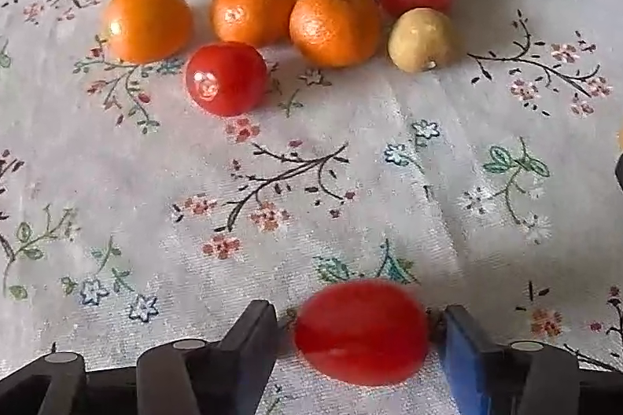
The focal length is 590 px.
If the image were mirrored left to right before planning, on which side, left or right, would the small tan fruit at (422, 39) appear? left
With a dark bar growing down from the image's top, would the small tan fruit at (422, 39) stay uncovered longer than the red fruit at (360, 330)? no
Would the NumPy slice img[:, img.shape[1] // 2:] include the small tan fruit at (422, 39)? yes
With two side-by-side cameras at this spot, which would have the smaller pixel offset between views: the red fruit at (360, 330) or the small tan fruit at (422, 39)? the small tan fruit
